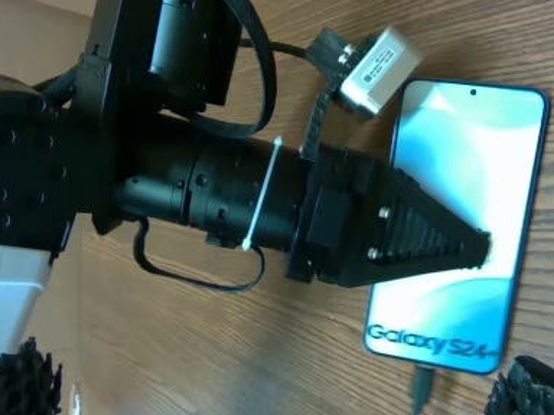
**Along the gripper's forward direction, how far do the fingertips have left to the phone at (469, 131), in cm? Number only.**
19

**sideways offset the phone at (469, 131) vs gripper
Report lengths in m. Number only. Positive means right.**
0.10

